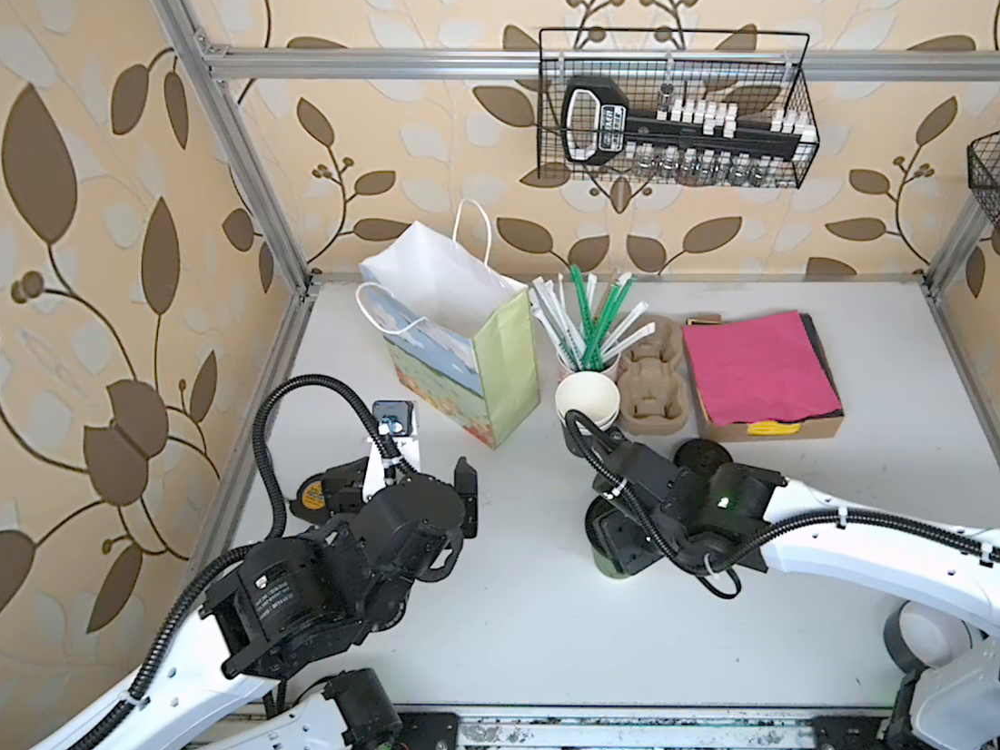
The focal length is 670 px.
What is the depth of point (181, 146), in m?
0.92
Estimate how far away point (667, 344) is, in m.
1.07
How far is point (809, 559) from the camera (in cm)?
51.6
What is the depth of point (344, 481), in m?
0.61
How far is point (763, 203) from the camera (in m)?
1.14
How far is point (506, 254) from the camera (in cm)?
120.7
